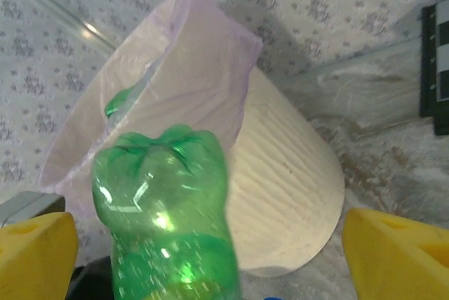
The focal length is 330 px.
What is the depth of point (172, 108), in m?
0.26
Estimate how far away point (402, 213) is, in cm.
35.2
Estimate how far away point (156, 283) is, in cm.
13.7
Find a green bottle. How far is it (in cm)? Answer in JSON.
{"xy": [161, 188], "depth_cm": 13.6}
